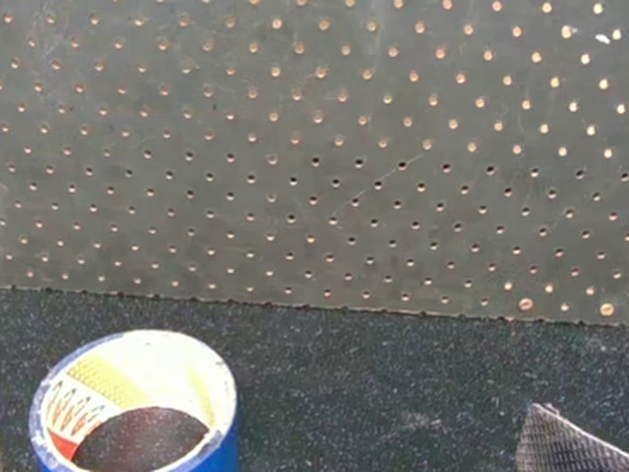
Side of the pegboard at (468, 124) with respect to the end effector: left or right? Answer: right
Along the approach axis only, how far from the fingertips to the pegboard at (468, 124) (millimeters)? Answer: 241 mm
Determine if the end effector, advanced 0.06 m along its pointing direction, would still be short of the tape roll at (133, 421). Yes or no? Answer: yes
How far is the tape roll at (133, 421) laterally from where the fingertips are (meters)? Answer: left: 0.071 m
